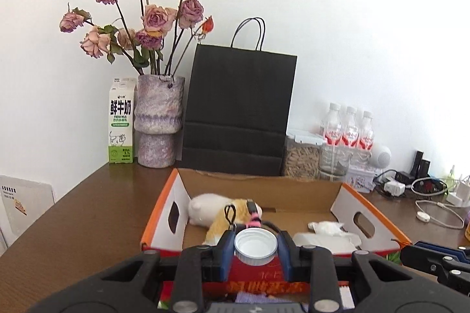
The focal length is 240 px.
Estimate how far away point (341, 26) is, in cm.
61.7
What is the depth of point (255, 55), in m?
0.540
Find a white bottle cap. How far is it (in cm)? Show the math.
Pixel: (256, 246)
Endpoints: (256, 227), (256, 266)
Span in the image = 266 − 227 = 39 px
Real span ≈ 2.3 cm
Depth = focal length × real span ÷ span in the image = 240 × 2.3 ÷ 39 = 14.2 cm
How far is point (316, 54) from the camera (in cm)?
64.6
